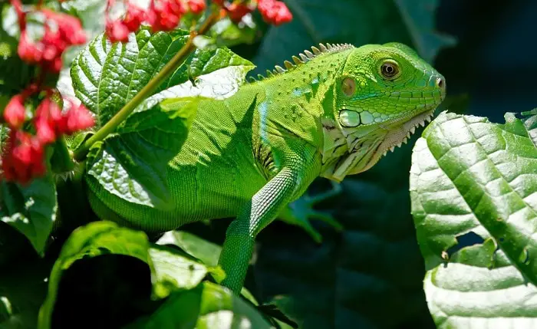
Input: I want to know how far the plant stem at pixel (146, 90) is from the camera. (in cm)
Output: 46.1
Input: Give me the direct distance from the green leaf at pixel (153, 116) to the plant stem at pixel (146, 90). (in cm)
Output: 2.5
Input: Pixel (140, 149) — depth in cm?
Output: 48.5
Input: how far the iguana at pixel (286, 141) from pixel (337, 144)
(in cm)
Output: 3.0
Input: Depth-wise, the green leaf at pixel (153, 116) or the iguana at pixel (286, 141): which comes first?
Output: green leaf
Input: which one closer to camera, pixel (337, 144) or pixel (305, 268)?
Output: pixel (337, 144)
